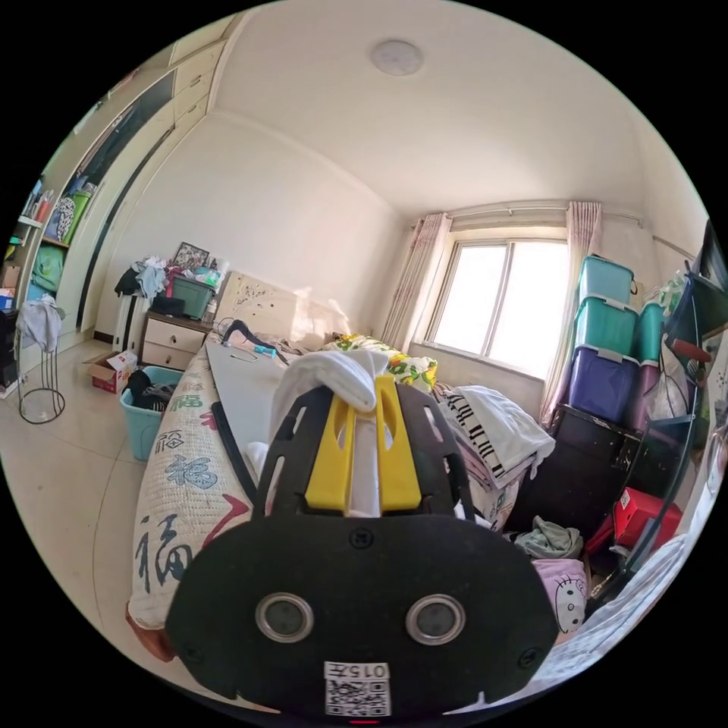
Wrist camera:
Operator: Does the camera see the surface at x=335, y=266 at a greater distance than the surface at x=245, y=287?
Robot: Yes
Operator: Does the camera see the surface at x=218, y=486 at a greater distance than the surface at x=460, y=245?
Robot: No
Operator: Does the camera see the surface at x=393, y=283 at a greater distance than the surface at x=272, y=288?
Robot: Yes
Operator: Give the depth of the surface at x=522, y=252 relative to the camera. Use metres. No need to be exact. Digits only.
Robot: 2.2
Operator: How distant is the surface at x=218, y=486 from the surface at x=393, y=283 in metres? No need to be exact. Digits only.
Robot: 3.7
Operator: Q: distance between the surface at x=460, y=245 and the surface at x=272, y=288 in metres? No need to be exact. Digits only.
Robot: 3.1
